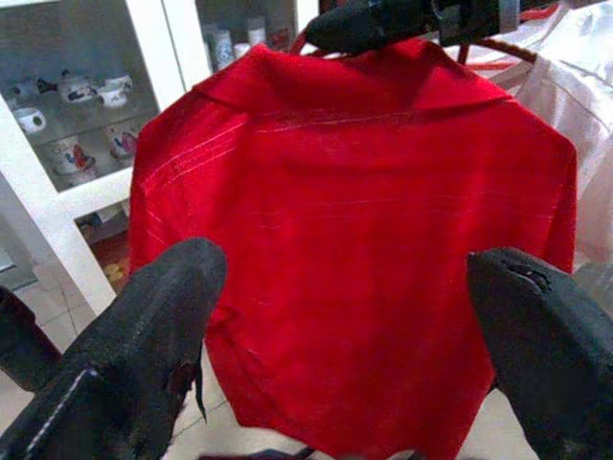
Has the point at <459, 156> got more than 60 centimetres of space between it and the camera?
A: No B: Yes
A

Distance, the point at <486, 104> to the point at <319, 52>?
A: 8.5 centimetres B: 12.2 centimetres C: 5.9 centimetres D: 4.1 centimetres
B

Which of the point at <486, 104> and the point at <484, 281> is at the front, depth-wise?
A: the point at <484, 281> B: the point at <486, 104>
A

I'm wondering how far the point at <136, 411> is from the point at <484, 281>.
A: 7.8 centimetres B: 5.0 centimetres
A

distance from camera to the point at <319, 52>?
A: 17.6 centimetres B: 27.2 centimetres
B

